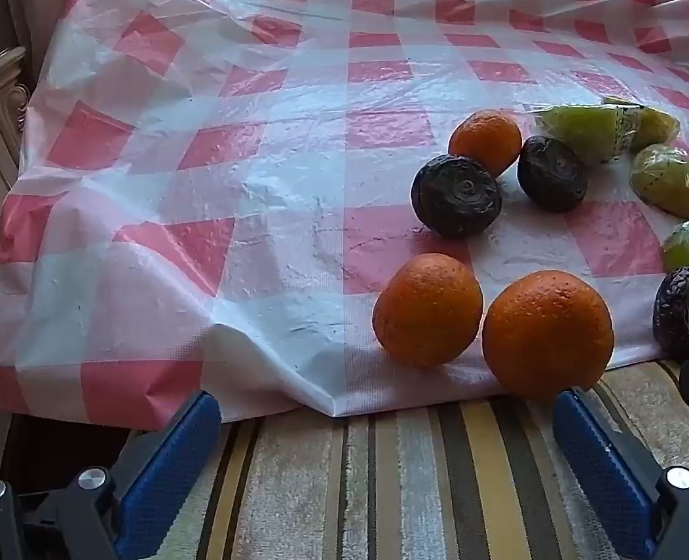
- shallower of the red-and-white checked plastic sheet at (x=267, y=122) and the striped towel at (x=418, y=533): the striped towel
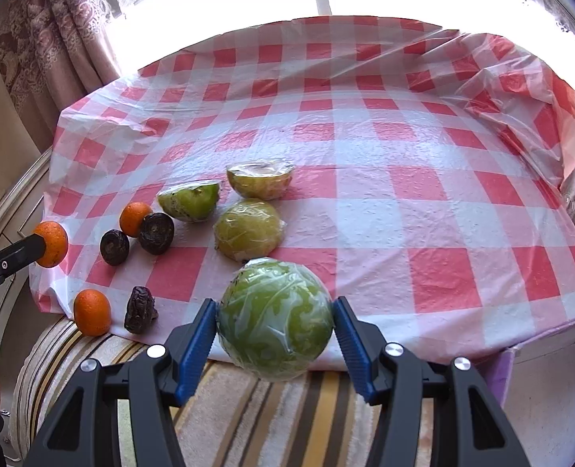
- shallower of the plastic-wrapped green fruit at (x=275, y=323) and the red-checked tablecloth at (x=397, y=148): the plastic-wrapped green fruit
